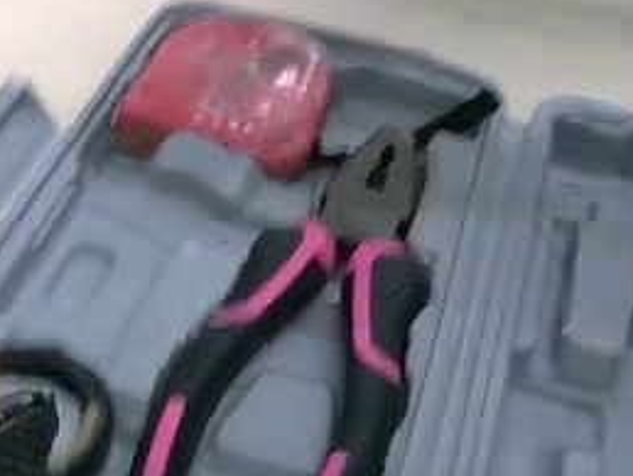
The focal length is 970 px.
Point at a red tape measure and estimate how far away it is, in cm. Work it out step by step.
Location: (231, 94)
Endpoints: (140, 73), (324, 108)
Size in pixels = √((324 - 140)² + (108 - 73)²) = 187 px
Actual size ≈ 5.7 cm
Depth = focal length · actual size / size in pixels = 970 · 5.7 / 187 = 29.6 cm
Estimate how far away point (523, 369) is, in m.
0.24
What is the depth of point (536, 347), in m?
0.25
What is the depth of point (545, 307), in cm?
25.6
